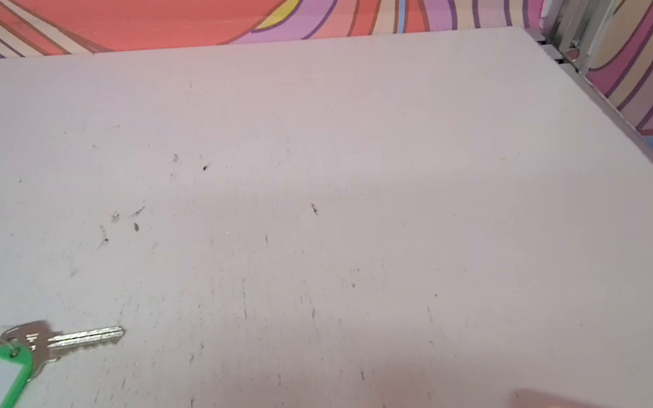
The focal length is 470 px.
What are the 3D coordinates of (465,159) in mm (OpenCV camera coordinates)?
(82, -26, 296)

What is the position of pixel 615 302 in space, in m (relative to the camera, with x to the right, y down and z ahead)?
(0.130, 0.042, 0.232)

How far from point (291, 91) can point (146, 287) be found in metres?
0.18

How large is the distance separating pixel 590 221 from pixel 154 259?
230 millimetres

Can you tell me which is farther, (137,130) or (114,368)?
(137,130)

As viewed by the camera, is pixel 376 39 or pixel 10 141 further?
pixel 376 39

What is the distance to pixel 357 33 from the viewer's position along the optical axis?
420 mm

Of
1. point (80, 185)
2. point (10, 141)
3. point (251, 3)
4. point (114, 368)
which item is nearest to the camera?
point (114, 368)

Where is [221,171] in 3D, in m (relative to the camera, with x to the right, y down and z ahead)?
(-0.065, -0.018, 0.275)

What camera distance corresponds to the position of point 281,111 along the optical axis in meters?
0.32

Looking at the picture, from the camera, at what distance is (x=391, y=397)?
193 millimetres

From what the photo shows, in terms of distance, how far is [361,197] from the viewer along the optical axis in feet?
0.88

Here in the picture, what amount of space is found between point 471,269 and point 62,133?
10.30 inches

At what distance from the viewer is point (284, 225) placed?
0.821ft

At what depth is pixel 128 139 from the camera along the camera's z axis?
291mm

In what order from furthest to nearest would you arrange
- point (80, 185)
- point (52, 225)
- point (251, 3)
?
point (251, 3) > point (80, 185) > point (52, 225)

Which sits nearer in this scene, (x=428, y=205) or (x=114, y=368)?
(x=114, y=368)

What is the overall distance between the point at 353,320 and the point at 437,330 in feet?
0.12

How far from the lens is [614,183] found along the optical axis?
11.33 inches

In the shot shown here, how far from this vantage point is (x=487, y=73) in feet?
1.19

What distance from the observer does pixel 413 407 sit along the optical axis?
19.1 cm

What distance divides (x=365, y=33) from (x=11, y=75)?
0.29 metres

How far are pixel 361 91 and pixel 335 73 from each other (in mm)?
29
